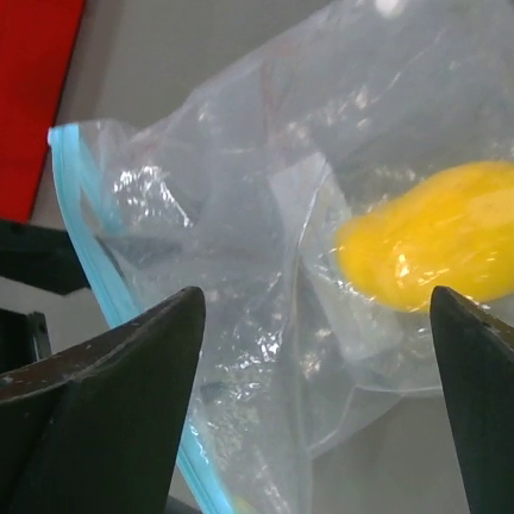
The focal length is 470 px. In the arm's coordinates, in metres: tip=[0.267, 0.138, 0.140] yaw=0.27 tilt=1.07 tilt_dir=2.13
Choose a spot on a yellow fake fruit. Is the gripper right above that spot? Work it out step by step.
Yellow fake fruit: pixel (465, 234)
Going straight down, the gripper lands at: (405, 295)
Offset right in the picture: about 0.031 m
Offset up in the picture: about 0.029 m
Picture right, in the arm's axes = (cos(yaw), sin(yaw)) = (cos(0.27), sin(0.27)) = (0.964, 0.267)
Picture up, in the arm's axes = (-sin(yaw), cos(yaw)) = (-0.267, 0.964)
Move = offset right * picture right + offset up * picture up = 0.031 * (0.964, 0.267) + 0.029 * (-0.267, 0.964) = (0.022, 0.036) m
Target = tip + move = (0.267, 0.138) + (0.022, 0.036) = (0.289, 0.174) m
Distance to move = sqrt(0.022^2 + 0.036^2) = 0.042 m
Lined up (within 0.02 m)? 0.042 >= 0.02, so no
